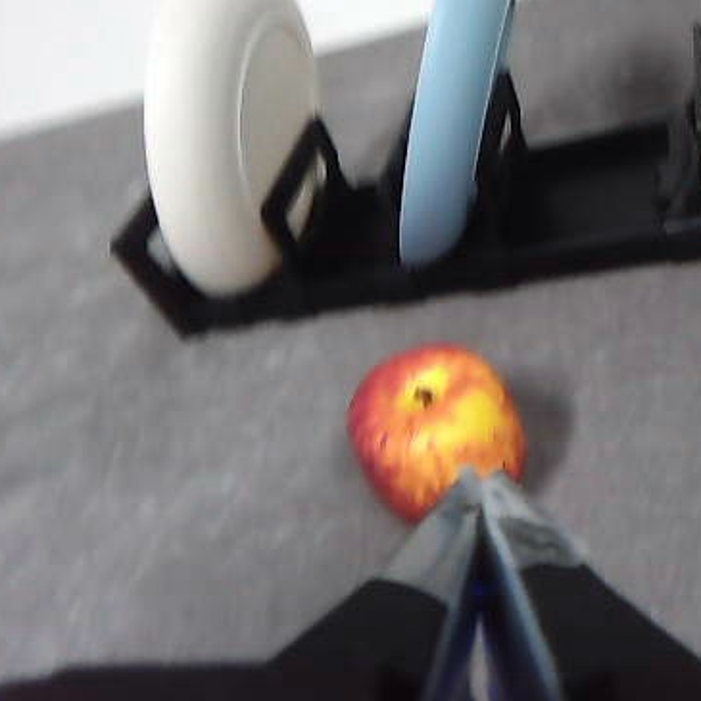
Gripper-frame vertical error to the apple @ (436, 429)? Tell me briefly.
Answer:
Go 8.2 cm down.
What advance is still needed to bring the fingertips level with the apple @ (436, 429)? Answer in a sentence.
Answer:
Along the tool axis, the apple @ (436, 429) sits beyond the tool tip by 17.9 cm.
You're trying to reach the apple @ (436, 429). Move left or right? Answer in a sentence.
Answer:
From the hand's current position, the apple @ (436, 429) is to the left.
